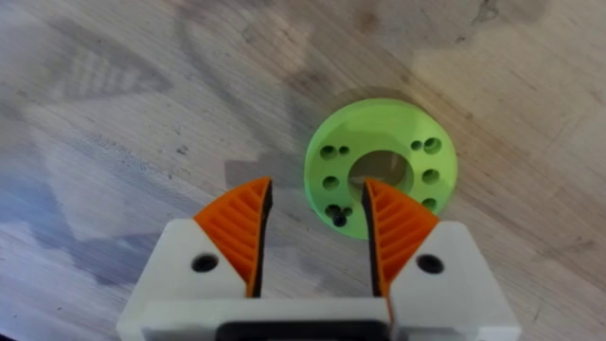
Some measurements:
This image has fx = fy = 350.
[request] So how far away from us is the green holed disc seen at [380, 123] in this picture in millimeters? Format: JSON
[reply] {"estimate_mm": 186}
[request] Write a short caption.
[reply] A gripper with orange fingers reaches toward a round green part with holes.
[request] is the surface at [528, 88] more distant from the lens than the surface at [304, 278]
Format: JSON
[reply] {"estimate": false}
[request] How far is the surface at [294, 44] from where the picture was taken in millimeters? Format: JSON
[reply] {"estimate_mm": 189}
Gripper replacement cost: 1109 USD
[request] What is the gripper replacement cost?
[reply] The gripper replacement cost is 1109 USD.
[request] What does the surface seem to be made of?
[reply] Wood
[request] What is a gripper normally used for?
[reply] It is used to grasp and hold objects.
